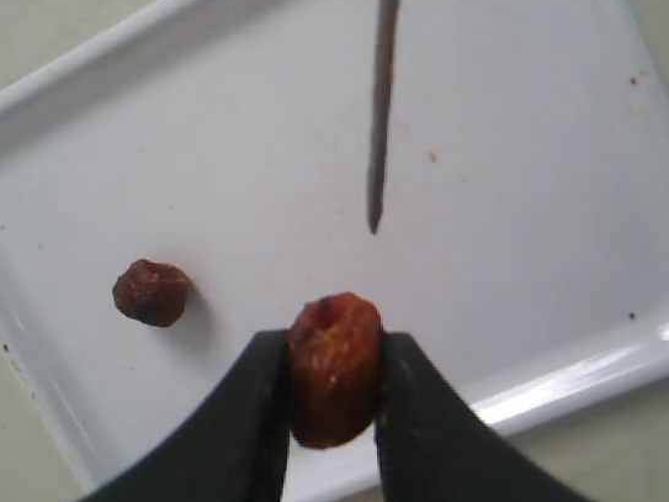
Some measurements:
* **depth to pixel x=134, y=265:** 222 mm
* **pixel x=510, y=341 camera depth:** 226 mm
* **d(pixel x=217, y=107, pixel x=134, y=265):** 65 mm
